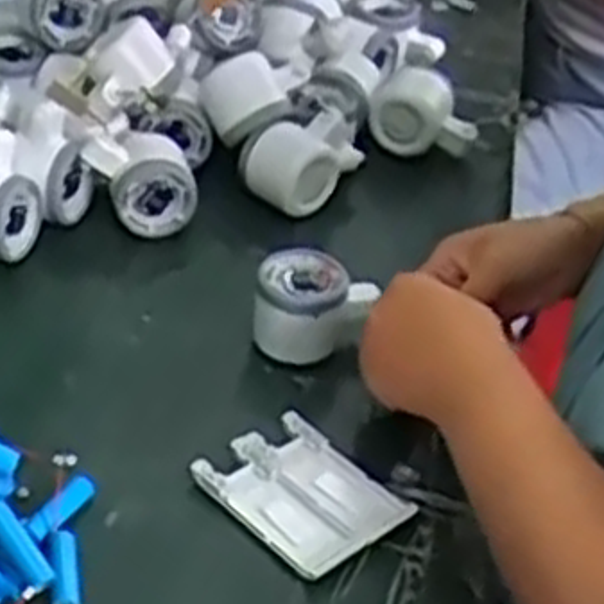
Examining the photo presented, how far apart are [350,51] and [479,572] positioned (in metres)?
0.539

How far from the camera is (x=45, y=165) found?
90.4 centimetres

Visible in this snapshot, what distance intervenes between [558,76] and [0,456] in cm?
109.4

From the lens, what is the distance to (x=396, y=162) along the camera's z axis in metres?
1.040

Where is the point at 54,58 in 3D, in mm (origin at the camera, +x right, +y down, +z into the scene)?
(-199, -194, 1022)

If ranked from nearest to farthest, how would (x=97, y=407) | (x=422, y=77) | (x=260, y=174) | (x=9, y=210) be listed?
(x=97, y=407) → (x=9, y=210) → (x=260, y=174) → (x=422, y=77)

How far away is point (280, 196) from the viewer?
93.6cm

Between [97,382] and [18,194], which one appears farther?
[18,194]

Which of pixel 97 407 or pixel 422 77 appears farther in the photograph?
pixel 422 77

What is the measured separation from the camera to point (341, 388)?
81.1cm

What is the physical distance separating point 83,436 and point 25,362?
73mm

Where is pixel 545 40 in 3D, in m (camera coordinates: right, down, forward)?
(0.294, -0.312, 1.563)

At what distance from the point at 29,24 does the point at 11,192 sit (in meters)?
0.228

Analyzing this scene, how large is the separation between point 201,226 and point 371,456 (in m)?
0.263

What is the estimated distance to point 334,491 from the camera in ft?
2.322

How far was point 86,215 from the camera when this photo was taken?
2.995 ft

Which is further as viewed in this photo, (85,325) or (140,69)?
(140,69)

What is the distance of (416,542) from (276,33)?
0.549m

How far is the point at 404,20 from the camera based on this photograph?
1152 millimetres

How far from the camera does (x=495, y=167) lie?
3.383ft

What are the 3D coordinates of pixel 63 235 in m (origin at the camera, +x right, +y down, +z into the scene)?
(-0.174, -0.048, 0.913)

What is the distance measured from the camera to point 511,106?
1.128 m

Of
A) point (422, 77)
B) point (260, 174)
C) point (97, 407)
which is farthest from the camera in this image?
point (422, 77)
